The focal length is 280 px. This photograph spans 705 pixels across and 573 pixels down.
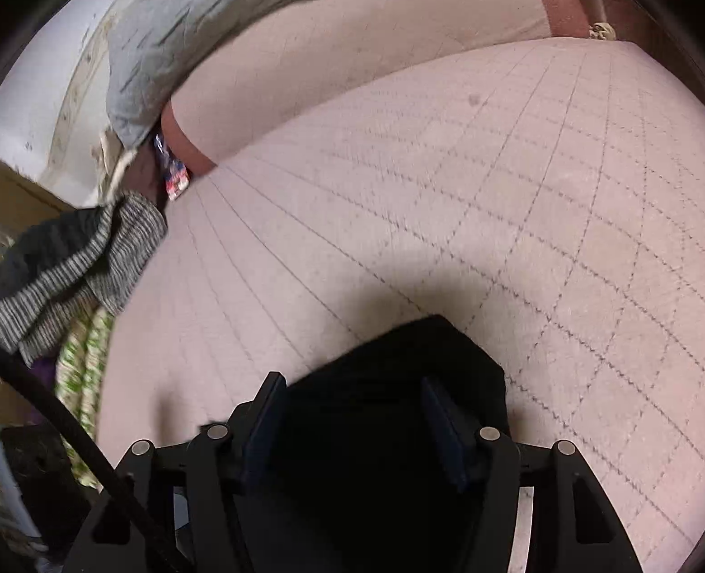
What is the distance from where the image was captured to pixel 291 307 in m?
0.186

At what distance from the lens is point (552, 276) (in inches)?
4.34

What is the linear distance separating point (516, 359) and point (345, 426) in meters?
0.087

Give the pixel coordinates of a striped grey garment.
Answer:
[80, 260]

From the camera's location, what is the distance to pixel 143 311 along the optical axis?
0.351 metres

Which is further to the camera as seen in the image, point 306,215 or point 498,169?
point 306,215

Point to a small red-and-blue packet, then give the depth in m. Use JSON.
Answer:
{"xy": [175, 181], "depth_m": 0.480}

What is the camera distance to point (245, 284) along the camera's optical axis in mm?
225

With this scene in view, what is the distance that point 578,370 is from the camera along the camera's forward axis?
0.291 ft

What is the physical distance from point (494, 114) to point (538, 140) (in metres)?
0.048

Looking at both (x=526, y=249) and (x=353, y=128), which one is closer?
(x=526, y=249)

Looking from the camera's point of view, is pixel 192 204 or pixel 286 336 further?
pixel 192 204

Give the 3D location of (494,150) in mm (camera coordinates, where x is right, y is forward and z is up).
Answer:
(95, 155, 94)

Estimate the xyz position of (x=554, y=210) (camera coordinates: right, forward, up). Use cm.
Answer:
(11.1, 12.0, 4.4)

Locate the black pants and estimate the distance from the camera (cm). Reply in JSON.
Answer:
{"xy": [401, 355], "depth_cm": 12.8}

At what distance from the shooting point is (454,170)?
6.46 inches

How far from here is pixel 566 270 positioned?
0.352ft

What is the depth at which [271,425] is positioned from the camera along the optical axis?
90mm

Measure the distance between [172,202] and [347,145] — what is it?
0.458 meters

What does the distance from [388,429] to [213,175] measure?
486 mm
